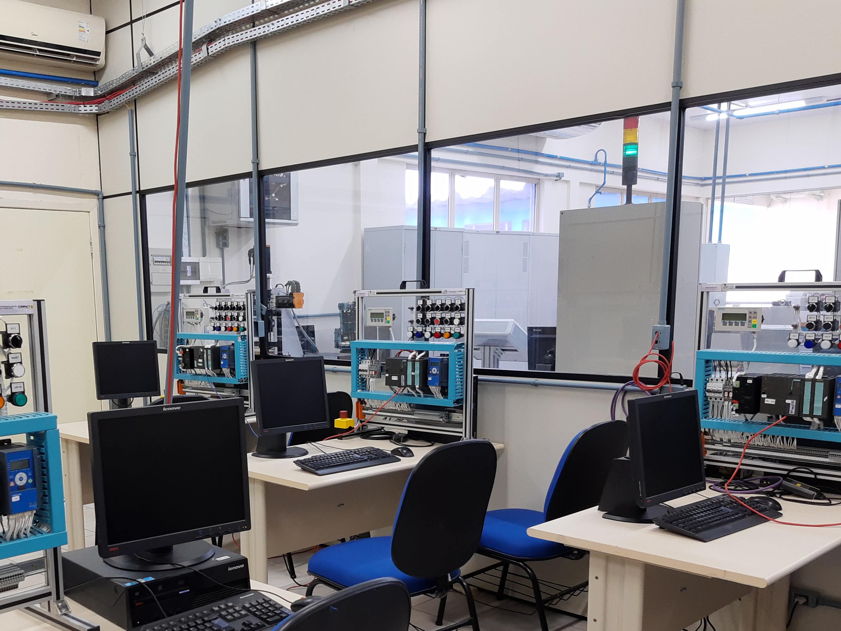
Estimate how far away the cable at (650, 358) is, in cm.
346.5
